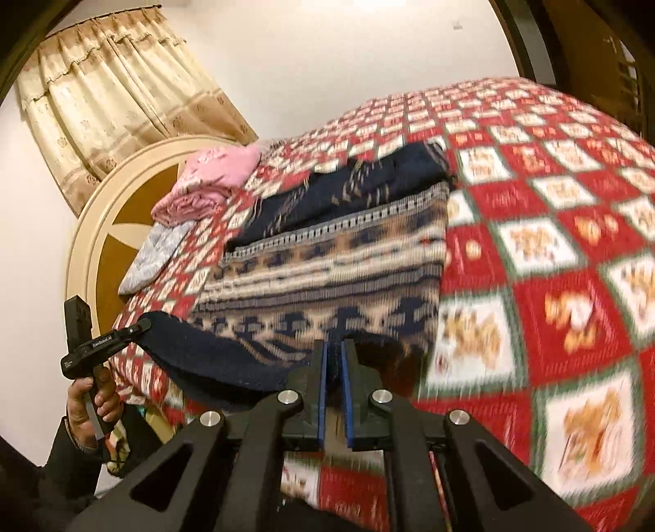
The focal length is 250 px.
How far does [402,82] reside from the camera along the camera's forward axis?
1548 mm

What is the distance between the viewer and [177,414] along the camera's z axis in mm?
330

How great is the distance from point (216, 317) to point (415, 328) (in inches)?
12.38

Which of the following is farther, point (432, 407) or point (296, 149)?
point (296, 149)

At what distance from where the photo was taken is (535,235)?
0.646ft

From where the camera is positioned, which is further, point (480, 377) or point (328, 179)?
point (328, 179)

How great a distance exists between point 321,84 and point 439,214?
6.702 ft

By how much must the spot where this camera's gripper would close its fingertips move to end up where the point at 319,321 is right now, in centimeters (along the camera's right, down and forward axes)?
(-1.2, 0.7, 14.7)

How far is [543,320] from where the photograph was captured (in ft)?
0.481

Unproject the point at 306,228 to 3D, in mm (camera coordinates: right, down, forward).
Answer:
(-41, -97, 444)

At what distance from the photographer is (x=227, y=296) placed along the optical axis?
1.337 ft

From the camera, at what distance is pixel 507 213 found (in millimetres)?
239

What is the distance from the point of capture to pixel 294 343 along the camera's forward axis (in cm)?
27.2

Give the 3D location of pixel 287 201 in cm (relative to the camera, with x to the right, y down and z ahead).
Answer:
(-9.6, -18.1, 54.4)

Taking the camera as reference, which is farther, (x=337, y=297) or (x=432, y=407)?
(x=337, y=297)

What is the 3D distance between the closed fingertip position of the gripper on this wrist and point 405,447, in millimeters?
77

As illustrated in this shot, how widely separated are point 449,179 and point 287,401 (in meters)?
0.356

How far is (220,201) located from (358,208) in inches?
32.97

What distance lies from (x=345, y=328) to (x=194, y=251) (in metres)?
0.719

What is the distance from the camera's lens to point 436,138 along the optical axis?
45.7cm

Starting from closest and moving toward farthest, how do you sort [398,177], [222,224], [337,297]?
[337,297], [398,177], [222,224]

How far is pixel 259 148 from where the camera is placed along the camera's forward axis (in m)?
1.380

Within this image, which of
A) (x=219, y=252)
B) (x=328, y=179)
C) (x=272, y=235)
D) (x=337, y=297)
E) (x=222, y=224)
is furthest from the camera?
(x=222, y=224)

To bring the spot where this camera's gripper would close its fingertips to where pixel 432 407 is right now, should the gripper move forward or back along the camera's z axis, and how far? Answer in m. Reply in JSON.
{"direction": "forward", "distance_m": 0.033}

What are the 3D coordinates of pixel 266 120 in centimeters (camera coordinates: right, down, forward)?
(-54.0, -138.4, 178.2)

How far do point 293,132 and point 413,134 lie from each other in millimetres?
1720

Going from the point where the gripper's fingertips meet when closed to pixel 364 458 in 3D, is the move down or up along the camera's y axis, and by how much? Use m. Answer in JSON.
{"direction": "down", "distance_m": 0.111}
